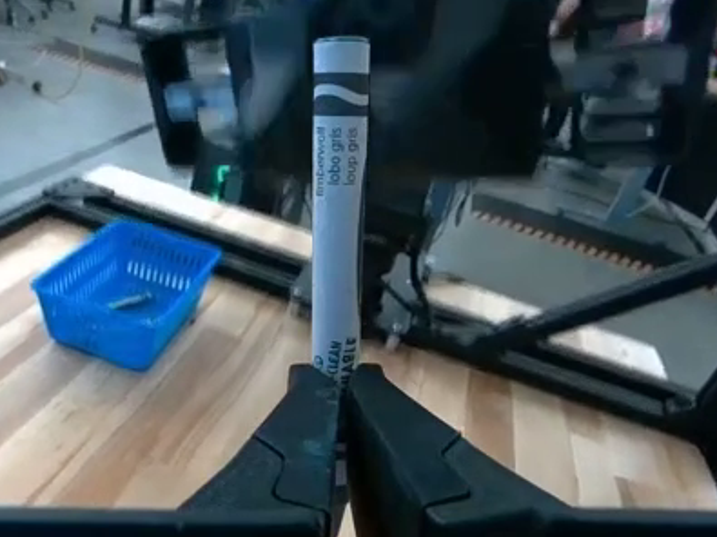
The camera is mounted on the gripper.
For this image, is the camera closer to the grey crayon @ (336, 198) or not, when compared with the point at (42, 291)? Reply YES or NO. YES
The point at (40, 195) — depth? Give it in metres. 0.644 metres
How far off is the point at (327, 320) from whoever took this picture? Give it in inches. 3.9 inches
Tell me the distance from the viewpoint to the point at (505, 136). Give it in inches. 7.0 inches
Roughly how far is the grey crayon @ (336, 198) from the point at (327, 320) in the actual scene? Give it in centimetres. 2.0 centimetres
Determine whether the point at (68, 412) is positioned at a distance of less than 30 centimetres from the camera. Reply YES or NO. NO
